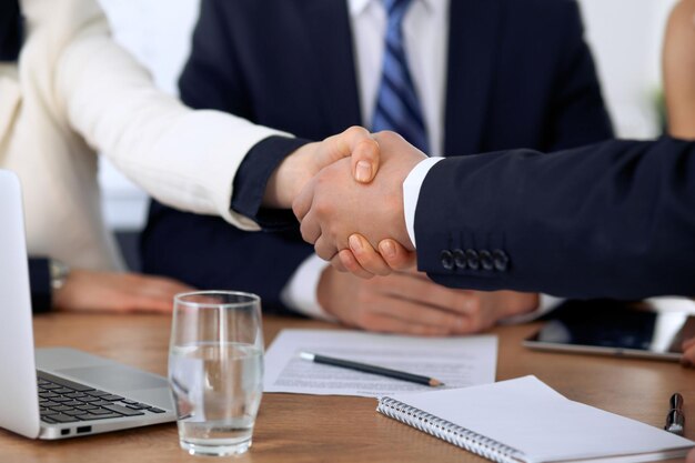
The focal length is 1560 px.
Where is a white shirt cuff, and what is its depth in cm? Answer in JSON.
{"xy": [414, 192], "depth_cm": 137.6}
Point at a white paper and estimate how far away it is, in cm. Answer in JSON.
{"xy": [376, 352], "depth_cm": 152.6}
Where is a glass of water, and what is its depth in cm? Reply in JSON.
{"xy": [217, 370], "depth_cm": 114.7}
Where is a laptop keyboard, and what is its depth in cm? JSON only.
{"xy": [82, 402], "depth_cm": 126.0}
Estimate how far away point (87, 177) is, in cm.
196.9
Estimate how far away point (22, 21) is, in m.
1.890
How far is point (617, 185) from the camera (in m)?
1.225
